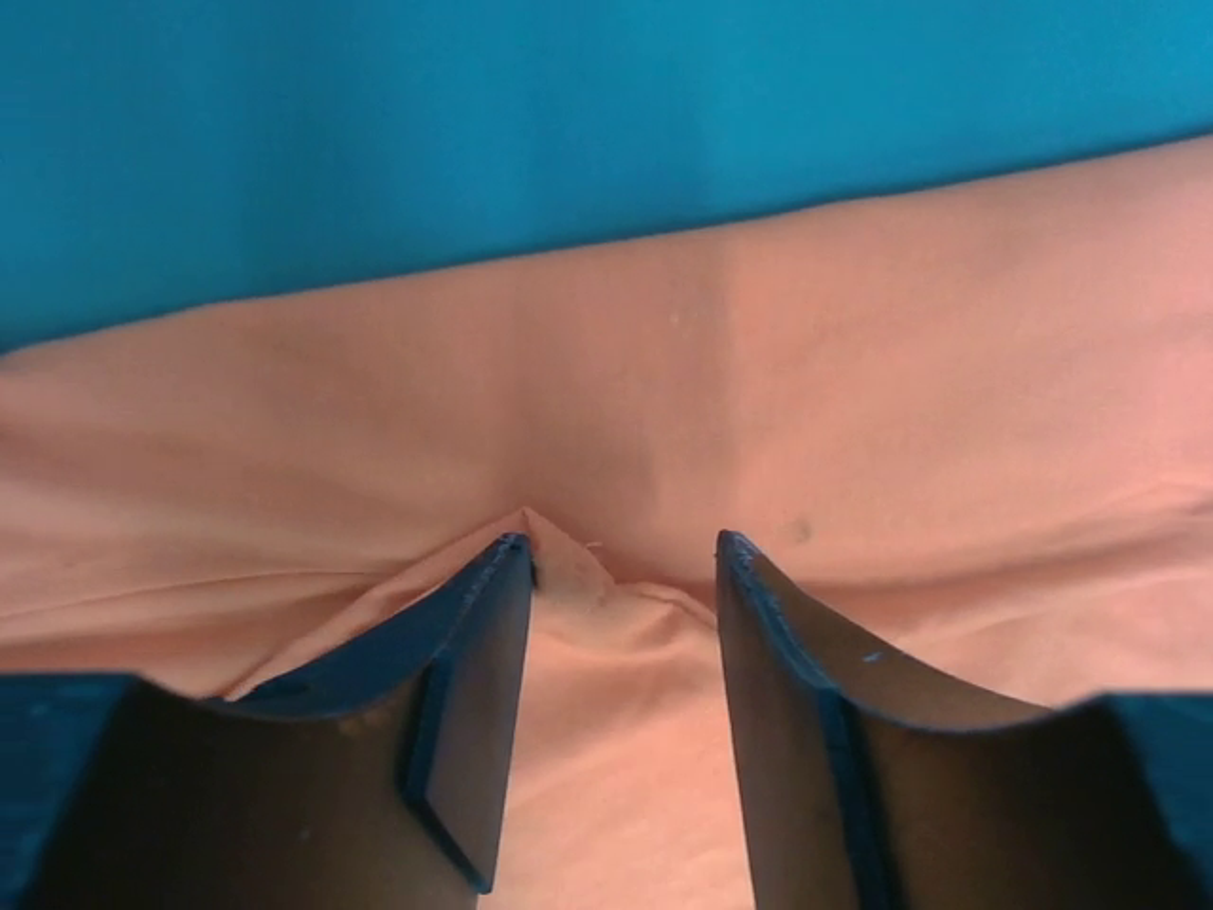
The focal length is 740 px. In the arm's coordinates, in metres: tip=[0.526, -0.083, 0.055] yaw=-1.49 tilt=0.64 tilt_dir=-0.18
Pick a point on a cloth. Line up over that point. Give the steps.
Cloth: pixel (937, 393)
Going straight down, the gripper lands at: (605, 516)
Offset right in the picture: about 0.079 m
Offset up in the picture: about 0.026 m
Picture right, in the arm's axes = (cos(yaw), sin(yaw)) = (cos(-1.49), sin(-1.49)) = (0.081, -0.997)
Picture up, in the arm's axes = (-sin(yaw), cos(yaw)) = (0.997, 0.081)
Move = offset right * picture right + offset up * picture up = 0.079 * (0.081, -0.997) + 0.026 * (0.997, 0.081) = (0.032, -0.077) m
New position = tip + move = (0.526, -0.083) + (0.032, -0.077) = (0.558, -0.160) m
Length of the move = sqrt(0.032^2 + (-0.077)^2) = 0.083 m
Lined up before the move (within 0.02 m)? 0.083 >= 0.02, so no
